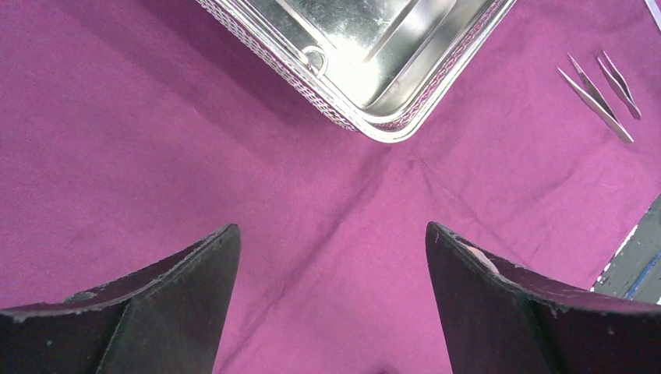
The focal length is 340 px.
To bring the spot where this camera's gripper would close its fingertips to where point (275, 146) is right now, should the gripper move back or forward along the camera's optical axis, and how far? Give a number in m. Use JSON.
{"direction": "forward", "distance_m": 0.100}

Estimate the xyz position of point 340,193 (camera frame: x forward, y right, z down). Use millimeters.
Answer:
(270, 3, 4)

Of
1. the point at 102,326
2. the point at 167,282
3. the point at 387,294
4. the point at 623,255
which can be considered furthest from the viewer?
the point at 623,255

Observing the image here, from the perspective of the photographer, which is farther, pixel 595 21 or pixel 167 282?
pixel 595 21

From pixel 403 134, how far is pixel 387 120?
1.3 cm

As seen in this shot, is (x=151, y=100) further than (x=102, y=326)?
Yes

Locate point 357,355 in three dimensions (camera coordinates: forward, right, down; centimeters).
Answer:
(30.2, 1.9, 15.1)

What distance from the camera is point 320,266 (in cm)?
27.6

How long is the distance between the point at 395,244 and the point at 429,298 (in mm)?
69

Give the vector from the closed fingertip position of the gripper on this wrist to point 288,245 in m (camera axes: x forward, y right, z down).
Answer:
(0.116, -0.035, 0.027)

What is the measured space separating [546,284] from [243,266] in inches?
8.55

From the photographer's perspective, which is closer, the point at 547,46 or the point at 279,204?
the point at 279,204

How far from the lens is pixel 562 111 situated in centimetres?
32.6

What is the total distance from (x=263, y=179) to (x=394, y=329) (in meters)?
0.183

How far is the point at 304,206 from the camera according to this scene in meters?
0.263

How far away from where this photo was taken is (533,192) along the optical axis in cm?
33.2

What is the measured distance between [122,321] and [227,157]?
18.4cm

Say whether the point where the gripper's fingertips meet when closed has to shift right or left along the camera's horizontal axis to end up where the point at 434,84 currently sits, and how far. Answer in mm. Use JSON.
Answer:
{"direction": "right", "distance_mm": 62}

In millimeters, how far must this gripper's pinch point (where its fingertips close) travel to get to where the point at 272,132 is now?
122

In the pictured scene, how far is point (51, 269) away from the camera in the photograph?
219mm

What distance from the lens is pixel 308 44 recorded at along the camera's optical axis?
0.238 meters

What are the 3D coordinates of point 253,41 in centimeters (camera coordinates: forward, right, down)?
(19.1, -4.7, -8.3)

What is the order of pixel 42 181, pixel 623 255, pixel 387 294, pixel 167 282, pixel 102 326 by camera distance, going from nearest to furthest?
1. pixel 102 326
2. pixel 167 282
3. pixel 42 181
4. pixel 387 294
5. pixel 623 255

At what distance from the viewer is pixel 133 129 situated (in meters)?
0.219

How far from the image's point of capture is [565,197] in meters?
0.346

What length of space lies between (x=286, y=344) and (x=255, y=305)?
0.148 ft

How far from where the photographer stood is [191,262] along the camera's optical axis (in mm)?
98
